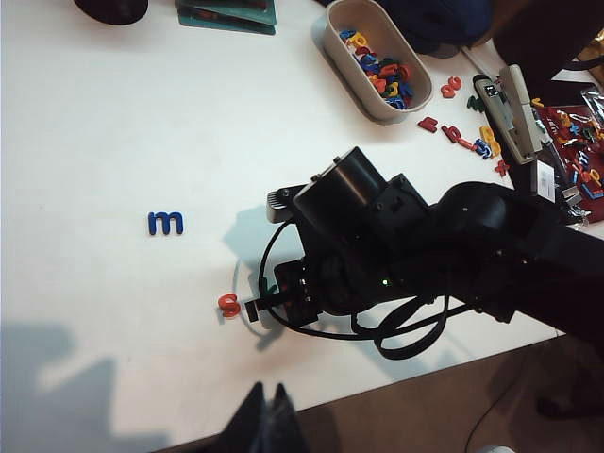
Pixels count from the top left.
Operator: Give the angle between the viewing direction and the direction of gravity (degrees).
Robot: 30 degrees.
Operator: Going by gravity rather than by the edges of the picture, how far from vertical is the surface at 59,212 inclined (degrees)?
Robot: 90 degrees.
